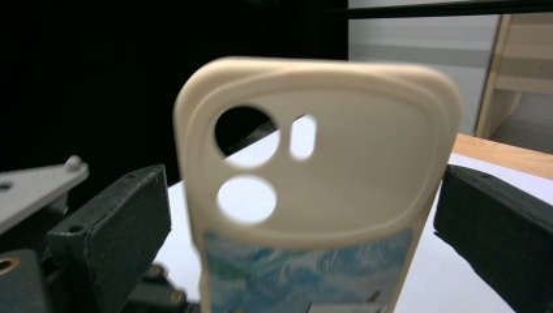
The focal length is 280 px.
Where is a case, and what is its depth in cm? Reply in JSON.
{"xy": [339, 170], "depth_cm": 7.2}
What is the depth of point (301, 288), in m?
0.09
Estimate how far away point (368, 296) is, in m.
0.09
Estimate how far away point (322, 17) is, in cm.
136.2
